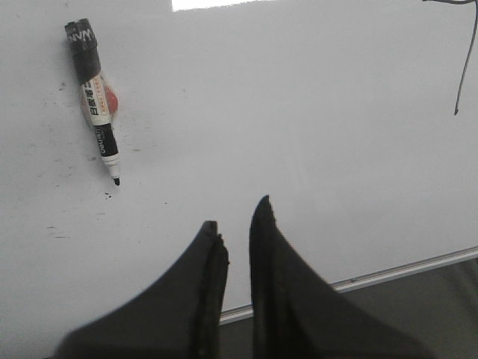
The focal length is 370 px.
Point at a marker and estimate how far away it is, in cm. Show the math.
Position in the image: (98, 97)
Endpoints: (72, 21), (118, 161)
Apparent size = sqrt((118 - 72)^2 + (161 - 21)^2) = 147 px
Real size ≈ 11.5 cm
Distance = focal length * real size / apparent size = 370 * 11.5 / 147 = 28.9 cm
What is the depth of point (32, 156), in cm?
32.6
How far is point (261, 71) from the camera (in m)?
0.342
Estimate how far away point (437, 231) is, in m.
0.457
